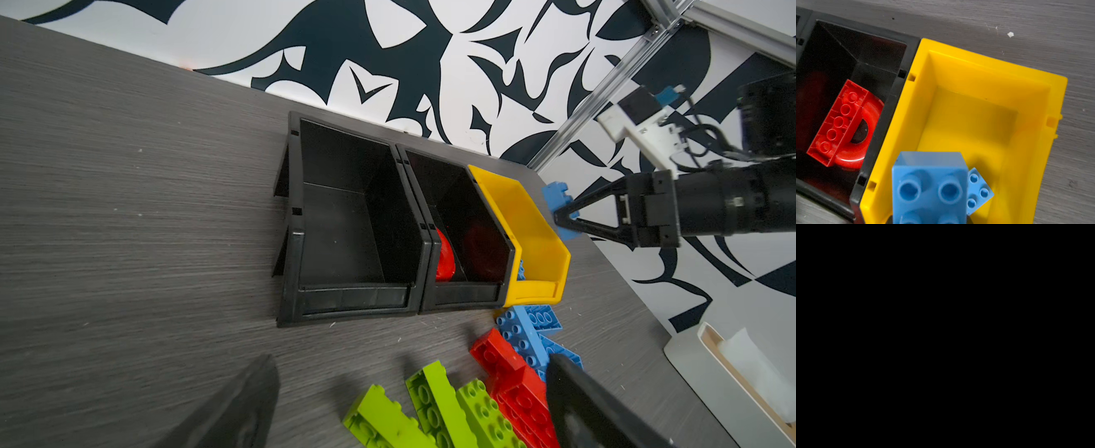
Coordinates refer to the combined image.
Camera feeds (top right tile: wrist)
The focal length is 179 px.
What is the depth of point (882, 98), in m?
0.23
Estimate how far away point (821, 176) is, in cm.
21.3
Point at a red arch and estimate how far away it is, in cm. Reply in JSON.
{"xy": [873, 112], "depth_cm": 21.7}
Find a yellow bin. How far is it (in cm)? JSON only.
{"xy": [989, 77], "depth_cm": 15.6}
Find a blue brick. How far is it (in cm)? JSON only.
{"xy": [930, 210], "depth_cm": 7.3}
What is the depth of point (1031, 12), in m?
0.23
